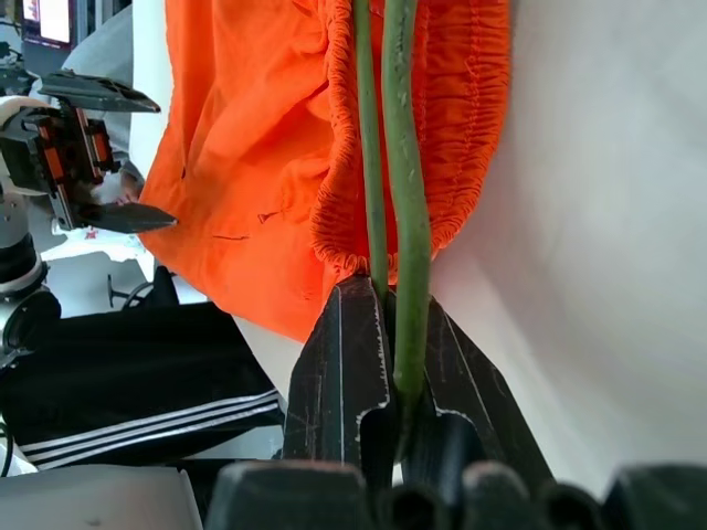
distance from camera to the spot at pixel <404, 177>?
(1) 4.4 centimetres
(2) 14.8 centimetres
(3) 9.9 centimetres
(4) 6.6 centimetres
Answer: 4
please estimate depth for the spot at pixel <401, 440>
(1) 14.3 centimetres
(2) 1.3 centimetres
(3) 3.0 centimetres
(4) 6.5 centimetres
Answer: 4
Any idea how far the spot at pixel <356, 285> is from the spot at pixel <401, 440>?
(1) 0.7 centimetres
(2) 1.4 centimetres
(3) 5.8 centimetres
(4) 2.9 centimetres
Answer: 4
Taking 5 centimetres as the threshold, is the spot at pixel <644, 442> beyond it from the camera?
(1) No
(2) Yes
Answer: 2
